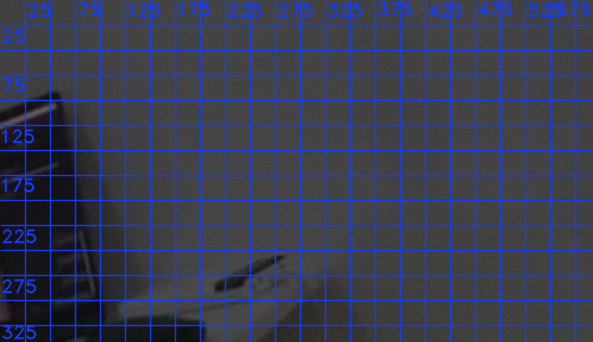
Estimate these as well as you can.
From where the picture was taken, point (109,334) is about 50.7 centimeters away.
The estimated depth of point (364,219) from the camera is 70.3 centimeters.
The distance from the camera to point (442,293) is 67.9 centimeters.
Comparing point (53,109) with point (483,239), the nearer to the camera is point (483,239).
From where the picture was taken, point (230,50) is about 74.1 centimeters away.
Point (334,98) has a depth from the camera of 70.3 centimeters.
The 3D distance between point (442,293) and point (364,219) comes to 10.6 centimeters.
